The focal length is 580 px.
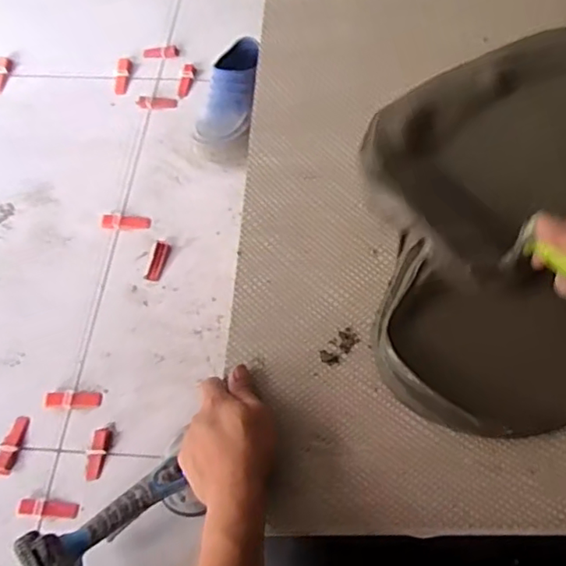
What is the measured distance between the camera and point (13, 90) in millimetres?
1338

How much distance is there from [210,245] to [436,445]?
2.155ft

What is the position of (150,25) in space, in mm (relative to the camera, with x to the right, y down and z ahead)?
(-346, -706, 1667)

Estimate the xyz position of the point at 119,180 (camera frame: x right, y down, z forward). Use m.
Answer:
(-0.304, -0.199, 1.195)

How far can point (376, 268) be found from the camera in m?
0.630

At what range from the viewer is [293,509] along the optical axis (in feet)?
1.804

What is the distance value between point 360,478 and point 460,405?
0.119 m

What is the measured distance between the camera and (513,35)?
717 mm

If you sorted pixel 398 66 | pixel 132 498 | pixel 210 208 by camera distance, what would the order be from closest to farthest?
pixel 398 66 → pixel 132 498 → pixel 210 208

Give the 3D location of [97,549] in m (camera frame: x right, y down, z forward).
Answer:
(-0.258, 0.384, 0.899)

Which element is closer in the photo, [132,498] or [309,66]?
[309,66]

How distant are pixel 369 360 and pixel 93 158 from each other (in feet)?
2.808

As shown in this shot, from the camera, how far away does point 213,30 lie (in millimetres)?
1306

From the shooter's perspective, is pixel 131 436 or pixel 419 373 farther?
pixel 131 436

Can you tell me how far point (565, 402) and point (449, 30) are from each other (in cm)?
50.2

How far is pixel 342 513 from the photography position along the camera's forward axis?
1.784 ft

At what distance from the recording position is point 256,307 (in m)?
0.638

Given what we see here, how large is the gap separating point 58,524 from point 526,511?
72.0 cm

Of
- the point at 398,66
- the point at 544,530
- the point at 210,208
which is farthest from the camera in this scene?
the point at 210,208

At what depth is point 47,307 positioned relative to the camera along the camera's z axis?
1.105 meters

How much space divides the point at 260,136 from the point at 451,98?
0.773ft

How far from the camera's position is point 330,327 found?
2.020ft

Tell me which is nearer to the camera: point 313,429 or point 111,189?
point 313,429
